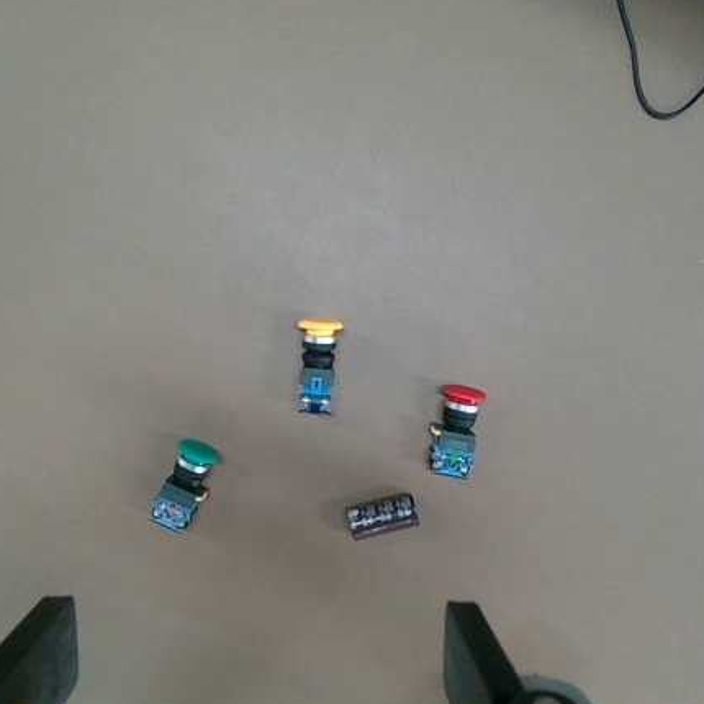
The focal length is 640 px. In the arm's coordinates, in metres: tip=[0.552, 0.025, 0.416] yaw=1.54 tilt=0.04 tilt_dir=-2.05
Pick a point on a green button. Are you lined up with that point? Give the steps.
Green button: pixel (194, 451)
Where the gripper would land: (309, 412)
Gap right in the image ≈ -0.103 m
Gap up in the image ≈ -0.034 m
Image right, in the arm's axes = (cos(yaw), sin(yaw)) = (cos(1.54), sin(1.54)) = (0.031, 1.000)
Image up, in the arm's axes = (-sin(yaw), cos(yaw)) = (-1.000, 0.031)
Move = gap right · image right + gap up · image up = -0.103 · (0.031, 1.000) + (-0.034) · (-1.000, 0.031) = (0.031, -0.104) m
New position = tip + move = (0.552, 0.025) + (0.031, -0.104) = (0.583, -0.079) m
Length of the move = √(0.031² + (-0.104)²) = 0.109 m
Lined up (within 0.02 m)? 0.109 ≥ 0.02, so no
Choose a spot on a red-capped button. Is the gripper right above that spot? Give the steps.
Red-capped button: pixel (470, 397)
Where the gripper would land: (309, 412)
Gap right in the image ≈ 0.139 m
Gap up in the image ≈ 0.011 m
Image right, in the arm's axes = (cos(yaw), sin(yaw)) = (cos(1.54), sin(1.54)) = (0.031, 1.000)
Image up, in the arm's axes = (-sin(yaw), cos(yaw)) = (-1.000, 0.031)
Move = gap right · image right + gap up · image up = 0.139 · (0.031, 1.000) + 0.011 · (-1.000, 0.031) = (-0.007, 0.139) m
New position = tip + move = (0.552, 0.025) + (-0.007, 0.139) = (0.545, 0.164) m
Length of the move = √((-0.007)² + 0.139²) = 0.139 m
Lined up (within 0.02 m)? 0.139 ≥ 0.02, so no
